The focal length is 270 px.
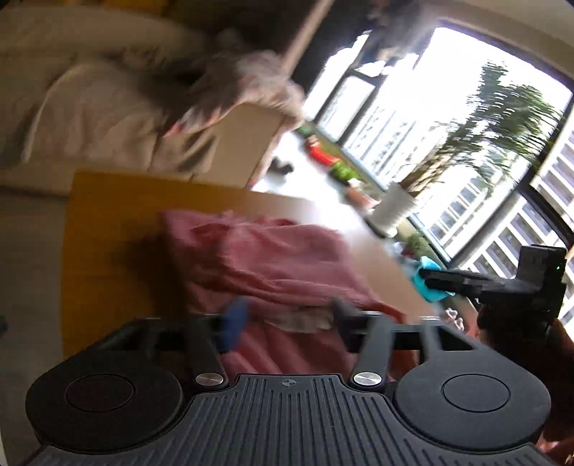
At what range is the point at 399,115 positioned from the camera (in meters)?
2.444

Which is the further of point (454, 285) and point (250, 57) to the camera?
point (250, 57)

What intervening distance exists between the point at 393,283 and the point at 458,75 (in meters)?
2.239

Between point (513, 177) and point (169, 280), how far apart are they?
7.492 feet

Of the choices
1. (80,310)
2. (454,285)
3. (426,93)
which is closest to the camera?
(80,310)

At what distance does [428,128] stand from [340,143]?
119.7 cm

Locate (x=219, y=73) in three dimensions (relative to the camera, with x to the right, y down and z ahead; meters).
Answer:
(-0.227, -0.543, 0.753)

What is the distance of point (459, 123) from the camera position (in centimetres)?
166.8

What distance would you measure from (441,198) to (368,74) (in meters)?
1.835

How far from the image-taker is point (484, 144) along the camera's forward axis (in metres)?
1.575

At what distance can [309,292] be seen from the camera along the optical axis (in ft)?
0.899

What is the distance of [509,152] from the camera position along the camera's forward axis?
1447 millimetres

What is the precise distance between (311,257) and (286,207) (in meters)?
0.176

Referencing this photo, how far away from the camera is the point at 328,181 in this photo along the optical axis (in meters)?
2.498

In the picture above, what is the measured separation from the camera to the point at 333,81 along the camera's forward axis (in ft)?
10.773

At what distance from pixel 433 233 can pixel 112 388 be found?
8.008ft

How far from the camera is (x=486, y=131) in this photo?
1.521 metres

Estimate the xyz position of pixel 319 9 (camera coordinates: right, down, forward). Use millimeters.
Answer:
(147, -1038, 890)

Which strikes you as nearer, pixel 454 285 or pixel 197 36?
pixel 454 285

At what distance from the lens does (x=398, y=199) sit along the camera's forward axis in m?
1.994

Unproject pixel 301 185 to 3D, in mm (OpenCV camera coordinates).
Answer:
(112, -406, 2094)

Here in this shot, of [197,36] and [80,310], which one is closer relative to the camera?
[80,310]

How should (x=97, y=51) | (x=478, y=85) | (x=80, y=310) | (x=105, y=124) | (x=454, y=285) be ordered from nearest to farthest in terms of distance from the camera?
1. (x=80, y=310)
2. (x=454, y=285)
3. (x=105, y=124)
4. (x=97, y=51)
5. (x=478, y=85)
